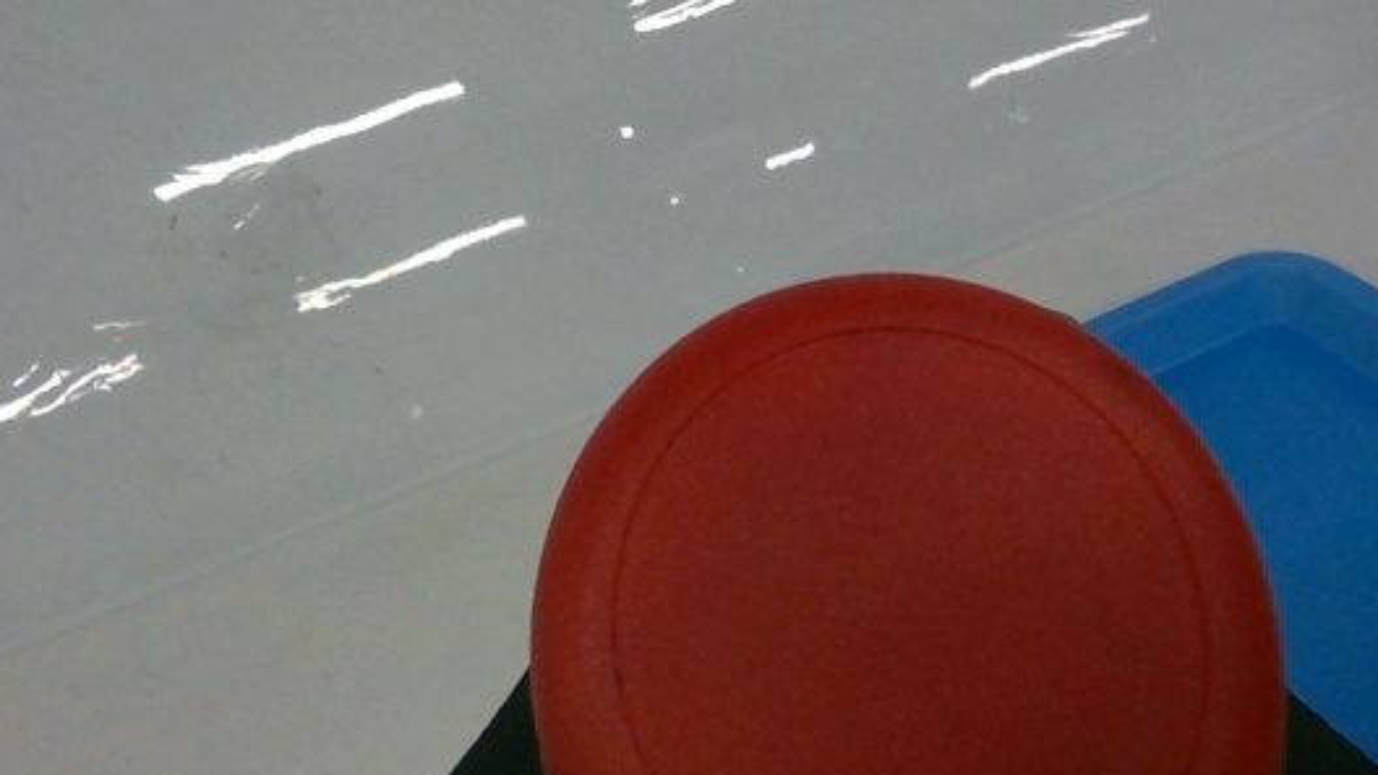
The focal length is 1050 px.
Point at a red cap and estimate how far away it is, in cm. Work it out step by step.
Position in the image: (901, 567)
Opposite edges: (544, 554), (1256, 554)
Size in pixels = 1256 − 544 = 712 px
Physical size ≈ 4.6 cm
Depth = focal length × physical size ÷ size in pixels = 1050 × 4.6 ÷ 712 = 6.8 cm
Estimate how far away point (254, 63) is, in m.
0.587
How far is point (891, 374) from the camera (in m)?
0.069
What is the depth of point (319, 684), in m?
0.502
